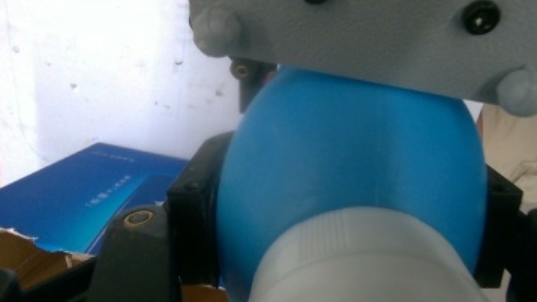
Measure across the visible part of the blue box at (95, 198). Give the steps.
Physical size ≈ 15.4 cm
Edges: (21, 233), (180, 159)
Size in pixels = √((180 - 21)² + (233 - 159)²) = 175 px
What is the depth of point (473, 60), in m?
0.067
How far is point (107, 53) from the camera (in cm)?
32.8
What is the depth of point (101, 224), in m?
0.231
